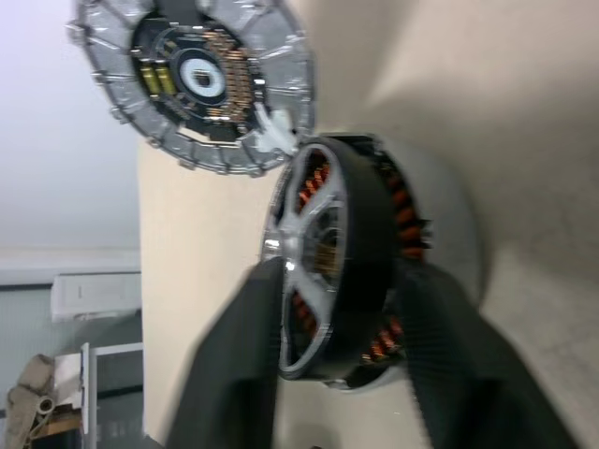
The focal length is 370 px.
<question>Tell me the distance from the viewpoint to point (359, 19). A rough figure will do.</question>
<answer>7 inches</answer>
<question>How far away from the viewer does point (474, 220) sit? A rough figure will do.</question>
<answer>5 inches</answer>
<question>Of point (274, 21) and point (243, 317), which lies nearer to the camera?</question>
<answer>Point (243, 317)</answer>
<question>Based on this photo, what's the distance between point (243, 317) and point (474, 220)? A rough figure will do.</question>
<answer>3 inches</answer>
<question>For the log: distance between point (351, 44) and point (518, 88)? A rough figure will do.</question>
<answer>3 inches</answer>
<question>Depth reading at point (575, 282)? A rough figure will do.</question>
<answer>4 inches</answer>
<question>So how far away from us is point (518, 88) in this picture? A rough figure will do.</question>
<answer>4 inches</answer>
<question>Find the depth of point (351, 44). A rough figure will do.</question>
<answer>7 inches</answer>
